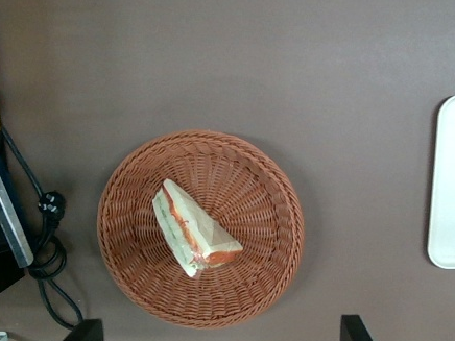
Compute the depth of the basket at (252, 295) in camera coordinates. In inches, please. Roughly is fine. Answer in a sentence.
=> The distance between the lens and the basket at (252, 295) is 24 in.
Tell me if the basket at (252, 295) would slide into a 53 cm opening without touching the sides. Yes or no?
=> Yes.
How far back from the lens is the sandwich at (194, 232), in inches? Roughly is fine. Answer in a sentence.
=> The sandwich at (194, 232) is at a depth of 21 in.
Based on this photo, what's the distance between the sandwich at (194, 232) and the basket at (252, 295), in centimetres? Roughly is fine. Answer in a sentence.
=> From the sandwich at (194, 232) to the basket at (252, 295) it is 15 cm.
